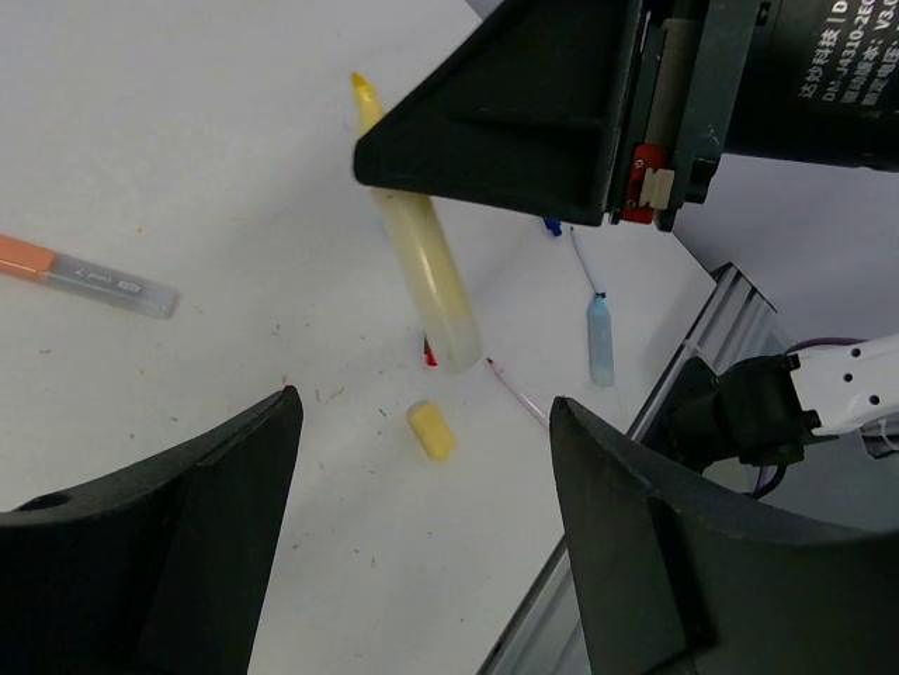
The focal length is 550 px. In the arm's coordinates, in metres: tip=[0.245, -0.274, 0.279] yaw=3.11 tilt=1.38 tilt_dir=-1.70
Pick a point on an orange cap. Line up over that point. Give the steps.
Orange cap: pixel (25, 260)
Where the gripper would land: (263, 531)
Error right in the image ≈ -0.174 m
Error up in the image ≈ 0.146 m
Image right, in the arm's axes = (cos(yaw), sin(yaw)) = (cos(3.11), sin(3.11)) = (-1.000, 0.032)
Image up, in the arm's axes = (-sin(yaw), cos(yaw)) = (-0.032, -1.000)
Move = error right · image right + error up · image up = -0.174 · (-1.000, 0.032) + 0.146 · (-0.032, -1.000) = (0.169, -0.152) m
New position = tip + move = (0.245, -0.274) + (0.169, -0.152) = (0.414, -0.426) m
Distance to move = √(0.169² + (-0.152)²) = 0.227 m
Lined up before moving (within 0.02 m)? 0.227 ≥ 0.02, so no
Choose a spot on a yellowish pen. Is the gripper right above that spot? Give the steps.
Yellowish pen: pixel (413, 228)
Where the gripper would land: (263, 531)
Error right in the image ≈ -0.005 m (measured in the arm's xy plane; from this camera angle, the point appears right of the landing spot)
Error up in the image ≈ 0.061 m
Image right, in the arm's axes = (cos(yaw), sin(yaw)) = (cos(3.11), sin(3.11)) = (-1.000, 0.032)
Image up, in the arm's axes = (-sin(yaw), cos(yaw)) = (-0.032, -1.000)
Move = error right · image right + error up · image up = -0.005 · (-1.000, 0.032) + 0.061 · (-0.032, -1.000) = (0.003, -0.061) m
New position = tip + move = (0.245, -0.274) + (0.003, -0.061) = (0.248, -0.335) m
Distance to move = √(0.003² + (-0.061)²) = 0.061 m
Lined up (within 0.02 m)? 0.061 ≥ 0.02, so no
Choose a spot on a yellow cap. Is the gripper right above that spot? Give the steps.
Yellow cap: pixel (426, 421)
Where the gripper would land: (263, 531)
Error right in the image ≈ 0.111 m
Error up in the image ≈ 0.092 m
Image right, in the arm's axes = (cos(yaw), sin(yaw)) = (cos(3.11), sin(3.11)) = (-1.000, 0.032)
Image up, in the arm's axes = (-sin(yaw), cos(yaw)) = (-0.032, -1.000)
Move = error right · image right + error up · image up = 0.111 · (-1.000, 0.032) + 0.092 · (-0.032, -1.000) = (-0.114, -0.088) m
New position = tip + move = (0.245, -0.274) + (-0.114, -0.088) = (0.131, -0.362) m
Distance to move = √((-0.114)² + (-0.088)²) = 0.144 m
Lined up (within 0.02 m)? 0.144 ≥ 0.02, so no
